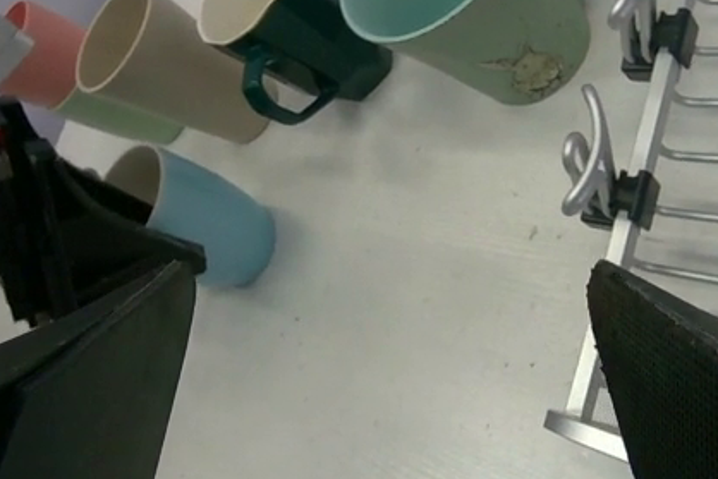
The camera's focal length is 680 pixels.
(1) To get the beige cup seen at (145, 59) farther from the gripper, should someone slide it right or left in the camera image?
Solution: left
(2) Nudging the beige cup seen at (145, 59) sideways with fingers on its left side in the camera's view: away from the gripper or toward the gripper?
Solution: toward the gripper
